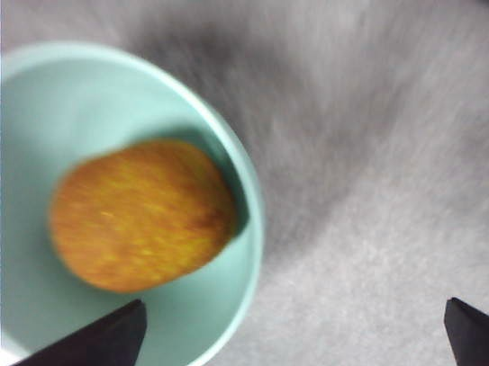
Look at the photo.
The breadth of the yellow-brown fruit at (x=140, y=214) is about 6.8 centimeters.
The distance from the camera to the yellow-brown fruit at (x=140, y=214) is 14.5 centimeters.
